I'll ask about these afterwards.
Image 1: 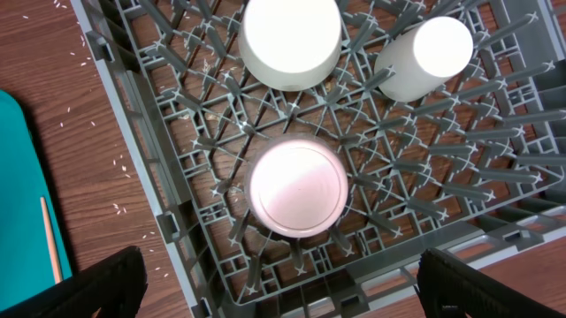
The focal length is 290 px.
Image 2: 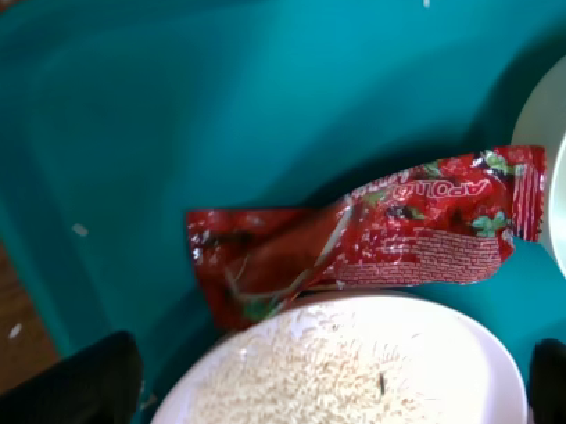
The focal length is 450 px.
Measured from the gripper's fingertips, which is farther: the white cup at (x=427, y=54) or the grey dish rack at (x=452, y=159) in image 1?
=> the grey dish rack
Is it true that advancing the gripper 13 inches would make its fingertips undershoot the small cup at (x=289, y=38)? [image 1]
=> no
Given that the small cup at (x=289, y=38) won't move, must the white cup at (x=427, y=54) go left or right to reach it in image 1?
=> left
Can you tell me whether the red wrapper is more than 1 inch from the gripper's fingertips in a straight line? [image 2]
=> yes
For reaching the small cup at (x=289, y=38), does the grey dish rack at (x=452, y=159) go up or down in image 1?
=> up
